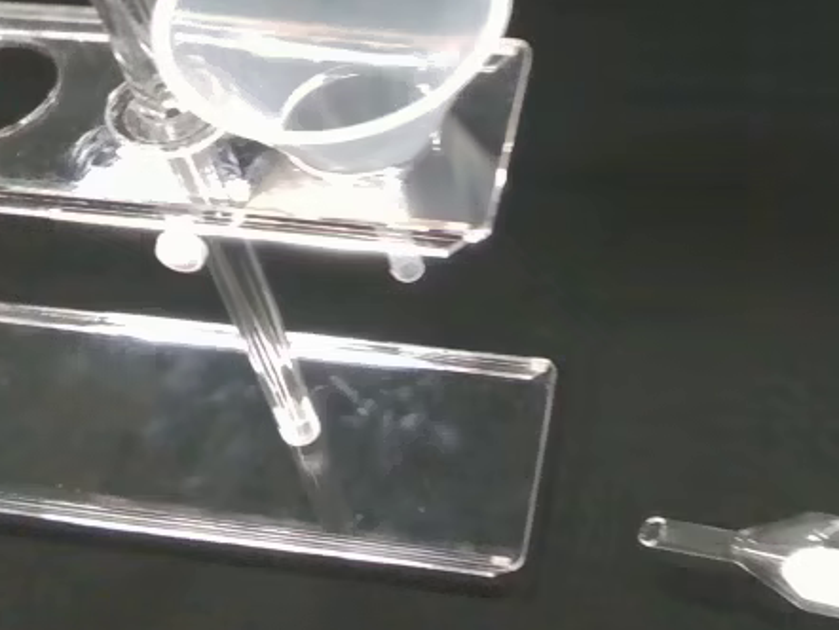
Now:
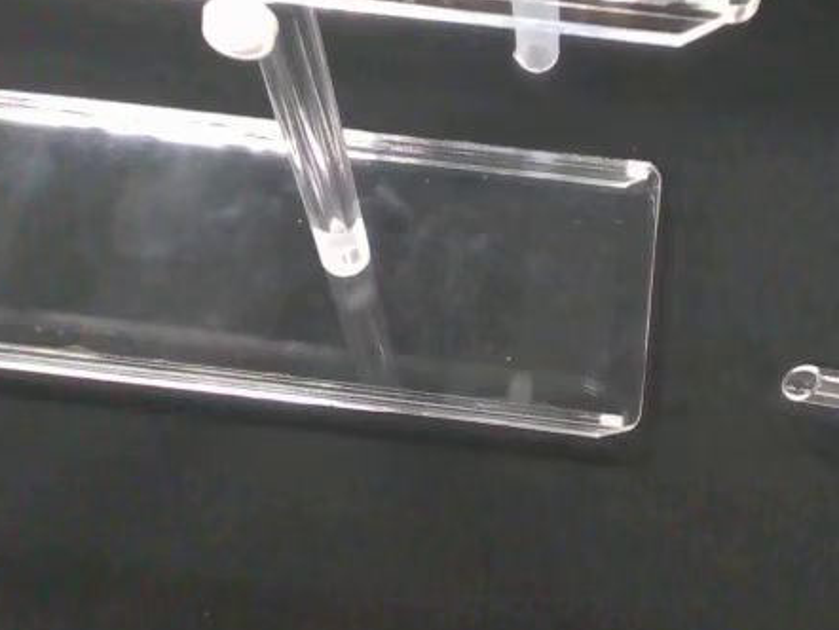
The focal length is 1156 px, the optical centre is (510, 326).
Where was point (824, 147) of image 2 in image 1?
[692, 347]
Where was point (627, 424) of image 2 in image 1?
[513, 564]
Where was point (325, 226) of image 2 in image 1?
[281, 406]
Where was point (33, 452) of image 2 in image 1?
[45, 583]
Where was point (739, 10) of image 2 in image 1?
[473, 234]
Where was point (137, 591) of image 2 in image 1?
out of view
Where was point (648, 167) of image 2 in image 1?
[547, 363]
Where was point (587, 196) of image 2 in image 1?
[497, 385]
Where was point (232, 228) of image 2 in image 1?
[217, 410]
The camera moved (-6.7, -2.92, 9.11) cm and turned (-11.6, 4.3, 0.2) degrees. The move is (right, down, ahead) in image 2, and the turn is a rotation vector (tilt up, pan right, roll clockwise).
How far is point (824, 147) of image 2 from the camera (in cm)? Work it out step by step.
In image 1: (692, 347)
Lens distortion: small
Without the rotation = (692, 347) rotated by (11.6, -4.3, -0.2) degrees = (606, 111)
Parallax in x = 606 - 824 = -218 px
Pixels from centre = 606 - 510 = 96 px
Depth = (focal length * move right - pixels from centre * move ahead) / parallax = (1156 * (-6.7) - 96 * 9.11) / (-218) = (-7745.2 - 874.56) / (-218) = -8619.76 / (-218) = 39.5 cm
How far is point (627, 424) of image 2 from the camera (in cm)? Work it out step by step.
In image 1: (513, 564)
Lens distortion: small
Without the rotation = (513, 564) rotated by (11.6, -4.3, -0.2) degrees = (427, 327)
Parallax in x = 427 - 627 = -200 px
Pixels from centre = 427 - 510 = -83 px
Depth = (focal length * move right - pixels from centre * move ahead) / parallax = (1156 * (-6.7) - (-83) * 9.11) / (-200) = (-7745.2 - (-756.13)) / (-200) = -6989.07 / (-200) = 34.9 cm
